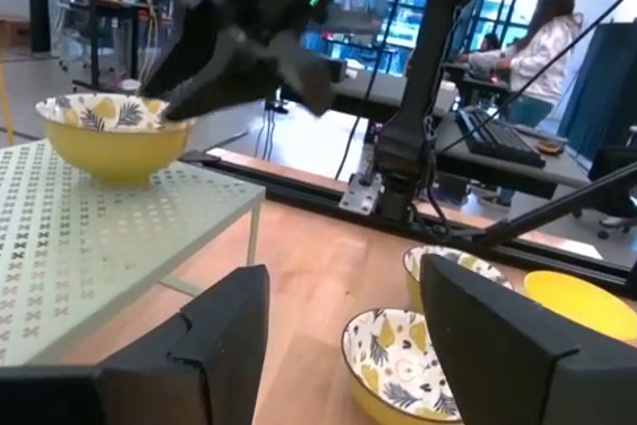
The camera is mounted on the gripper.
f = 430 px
> Report the distance the whitish leaf-patterned mini bowl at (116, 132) lies ahead of the fingertips along the gripper's heading.
0.195 m
> Say whether the whitish leaf-patterned mini bowl is left of the gripper.
yes
